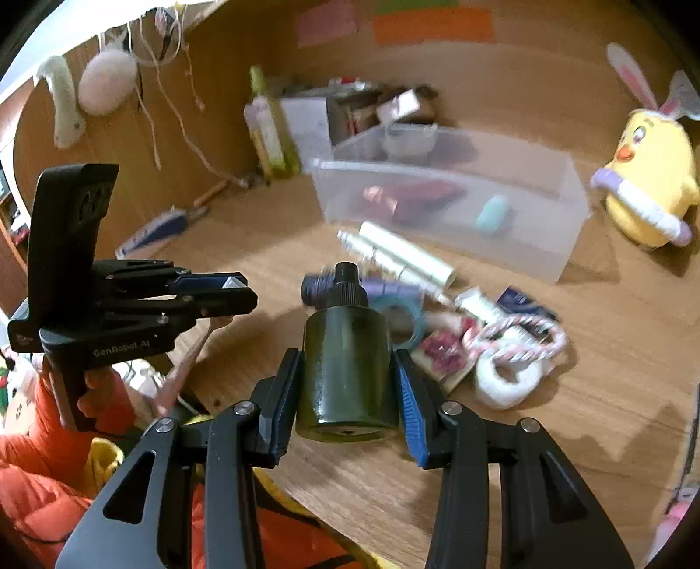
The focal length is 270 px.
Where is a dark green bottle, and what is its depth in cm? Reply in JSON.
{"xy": [348, 394], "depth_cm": 8.9}
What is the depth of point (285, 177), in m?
0.445
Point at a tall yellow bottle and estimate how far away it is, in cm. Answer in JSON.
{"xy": [280, 160], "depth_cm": 42.3}
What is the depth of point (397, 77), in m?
0.356
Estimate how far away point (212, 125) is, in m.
0.409
